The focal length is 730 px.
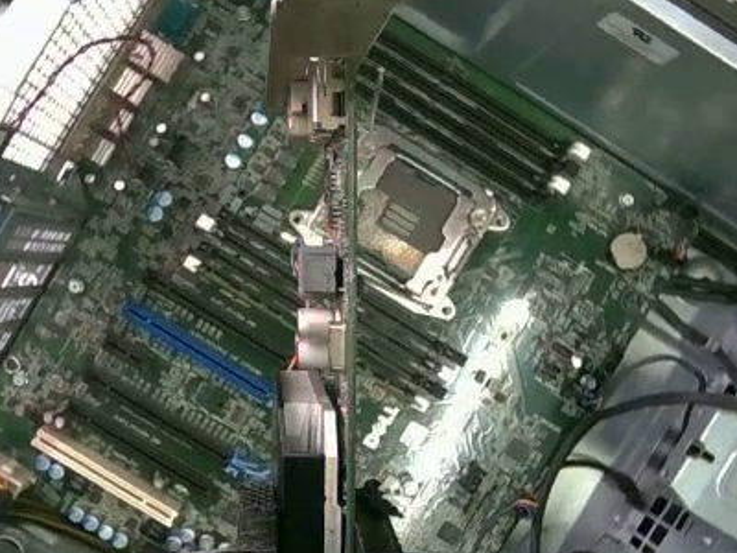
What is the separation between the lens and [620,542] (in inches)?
16.72

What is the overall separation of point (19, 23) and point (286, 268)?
192 mm

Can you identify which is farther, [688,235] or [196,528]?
[688,235]

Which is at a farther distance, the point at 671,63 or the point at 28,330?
the point at 28,330

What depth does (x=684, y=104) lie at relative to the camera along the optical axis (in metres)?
0.314

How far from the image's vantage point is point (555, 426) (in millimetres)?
409

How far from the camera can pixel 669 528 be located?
0.401 m

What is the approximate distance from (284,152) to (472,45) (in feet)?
0.363

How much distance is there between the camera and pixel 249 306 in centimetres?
38.4

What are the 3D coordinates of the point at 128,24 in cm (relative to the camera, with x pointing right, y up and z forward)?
(-11.2, 11.8, 32.9)

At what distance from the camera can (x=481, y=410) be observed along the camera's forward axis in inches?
15.86

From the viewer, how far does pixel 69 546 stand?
0.362 metres

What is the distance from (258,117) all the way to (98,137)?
0.273 ft

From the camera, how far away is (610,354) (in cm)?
41.1

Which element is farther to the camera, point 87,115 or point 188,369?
point 188,369

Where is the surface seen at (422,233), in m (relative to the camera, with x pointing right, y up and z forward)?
(0.028, 0.023, 0.394)

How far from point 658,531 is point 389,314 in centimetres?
18.7

